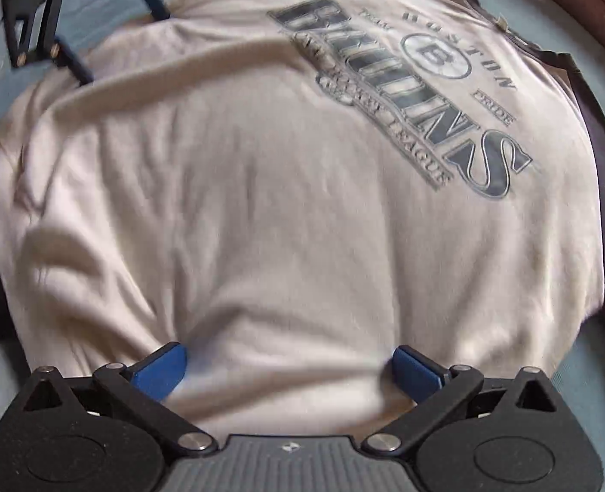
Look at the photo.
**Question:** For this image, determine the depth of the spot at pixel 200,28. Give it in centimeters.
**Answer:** 21.3

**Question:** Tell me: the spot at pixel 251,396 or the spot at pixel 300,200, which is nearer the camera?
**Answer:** spot at pixel 251,396

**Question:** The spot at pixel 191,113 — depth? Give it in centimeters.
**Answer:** 18.1

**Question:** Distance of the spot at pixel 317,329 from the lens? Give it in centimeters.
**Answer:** 14.6

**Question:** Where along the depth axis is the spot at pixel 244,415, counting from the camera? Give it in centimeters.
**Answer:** 12.9

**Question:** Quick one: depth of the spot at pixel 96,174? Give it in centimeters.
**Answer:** 16.6

